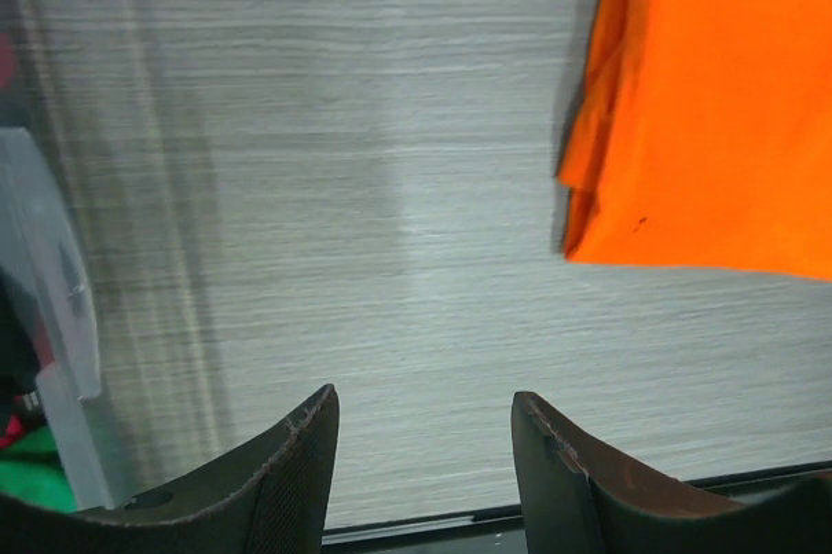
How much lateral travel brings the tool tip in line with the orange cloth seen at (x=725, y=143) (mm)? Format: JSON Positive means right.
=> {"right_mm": 154}
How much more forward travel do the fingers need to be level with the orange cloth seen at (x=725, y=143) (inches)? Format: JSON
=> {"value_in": 6.9}
